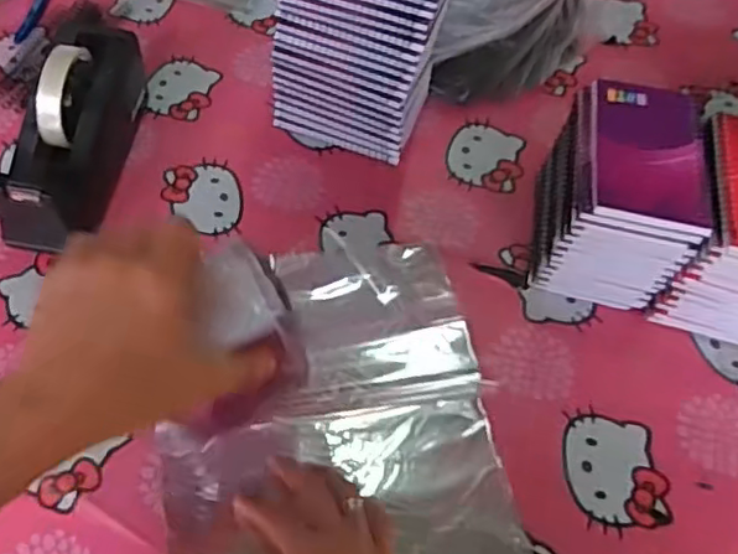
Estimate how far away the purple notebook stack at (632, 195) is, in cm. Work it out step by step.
Edge pixels: (619, 81), (619, 309)
Actual span ≈ 18.6 cm
Apparent span = 309 − 81 = 228 px
Focal length ≈ 750 px
Depth = focal length × actual span ÷ apparent span = 750 × 18.6 ÷ 228 = 61.2 cm
